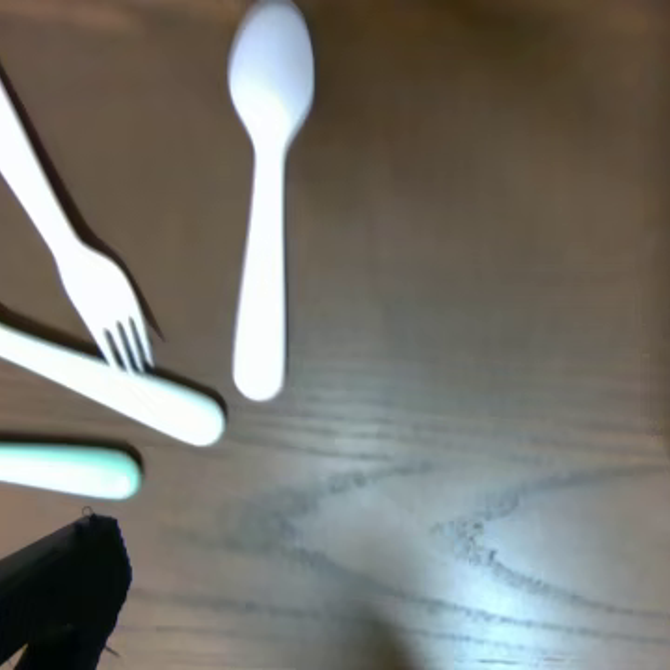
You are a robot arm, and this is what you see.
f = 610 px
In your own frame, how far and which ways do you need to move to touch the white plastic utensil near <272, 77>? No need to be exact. left 0.05 metres, up 0.06 metres and forward 0.19 metres
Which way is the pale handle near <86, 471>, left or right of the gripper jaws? left
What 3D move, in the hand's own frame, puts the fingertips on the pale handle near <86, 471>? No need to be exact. left 0.14 metres, down 0.10 metres and forward 0.14 metres
